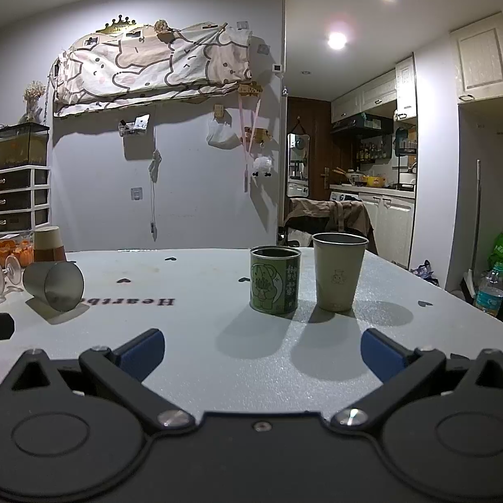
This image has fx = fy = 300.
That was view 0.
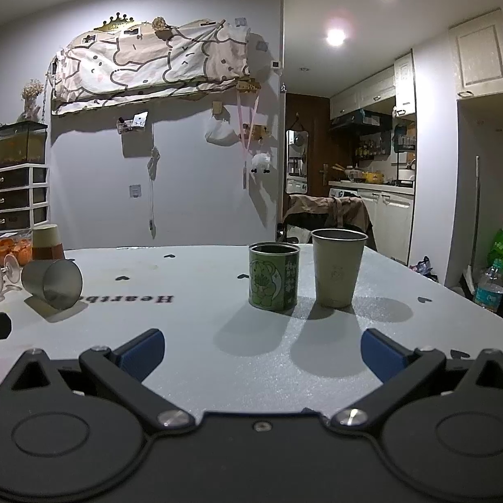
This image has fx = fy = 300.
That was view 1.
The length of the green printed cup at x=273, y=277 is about 102 millimetres.
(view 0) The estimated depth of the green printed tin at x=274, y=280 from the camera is 409 millimetres.
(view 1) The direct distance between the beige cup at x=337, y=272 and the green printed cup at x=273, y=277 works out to 88 millimetres.
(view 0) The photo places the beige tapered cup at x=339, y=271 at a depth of 408 millimetres.
